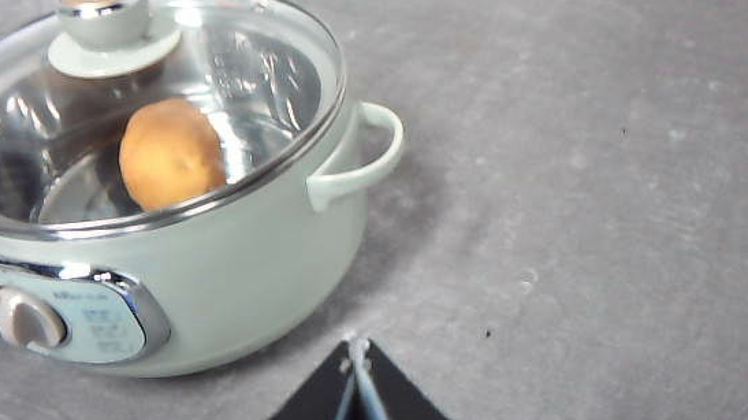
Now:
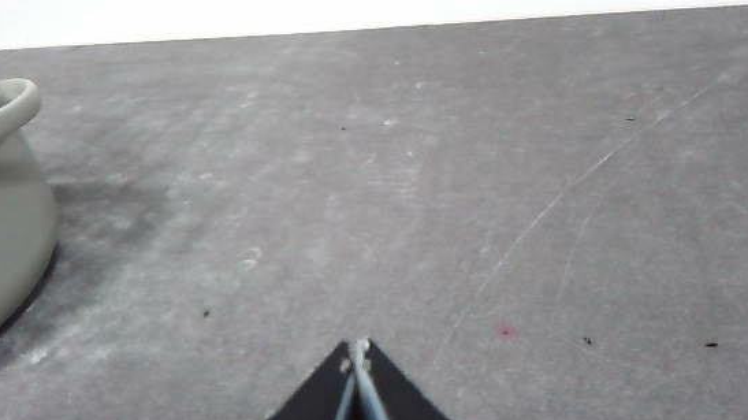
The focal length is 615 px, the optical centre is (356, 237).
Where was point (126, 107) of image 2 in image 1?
[398, 44]
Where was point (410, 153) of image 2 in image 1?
[698, 187]
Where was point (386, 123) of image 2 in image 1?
[672, 135]
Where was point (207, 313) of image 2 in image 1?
[489, 334]
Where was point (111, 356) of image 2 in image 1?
[408, 354]
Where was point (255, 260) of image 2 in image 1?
[531, 284]
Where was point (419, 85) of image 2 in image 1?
[712, 86]
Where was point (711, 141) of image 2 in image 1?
out of view
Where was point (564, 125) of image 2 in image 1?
out of view
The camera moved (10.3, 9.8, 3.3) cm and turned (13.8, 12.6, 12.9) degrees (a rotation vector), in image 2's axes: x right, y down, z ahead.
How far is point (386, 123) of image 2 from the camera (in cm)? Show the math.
In image 1: (672, 135)
Lens distortion: small
Corrected for the turn = (672, 135) rotated by (-13.8, -12.6, -12.9) degrees = (501, 239)
Parallax in y = 239 - 123 = 116 px
Pixels from centre = 239 - 237 = 2 px
Depth = (focal length · move down - pixels from centre · move ahead) / parallax = (615 · 9.8 - 2 · 3.3) / 116 = (6027 - 6.6) / 116 = 6020.4 / 116 = 51.9 cm
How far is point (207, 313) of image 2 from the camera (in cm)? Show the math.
In image 1: (489, 334)
Lens distortion: small
Corrected for the turn = (489, 334) rotated by (-13.8, -12.6, -12.9) degrees = (392, 470)
Parallax in x = 392 - 207 = 185 px
Pixels from centre = 392 - 356 = 36 px
Depth = (focal length · move right - pixels from centre · move ahead) / parallax = (615 · 10.3 - 36 · 3.3) / 185 = (6334.5 - 118.8) / 185 = 6215.7 / 185 = 33.6 cm
